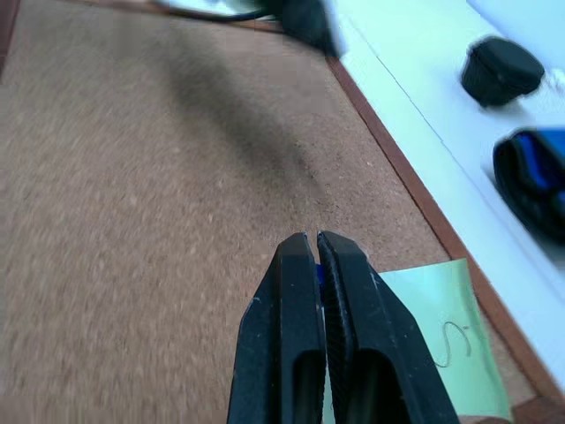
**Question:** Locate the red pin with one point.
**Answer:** I don't see the red pin anywhere in the frame.

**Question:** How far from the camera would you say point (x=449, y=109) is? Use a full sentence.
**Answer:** The image puts point (x=449, y=109) at a depth of 39.3 cm.

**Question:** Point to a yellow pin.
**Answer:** I don't see a yellow pin.

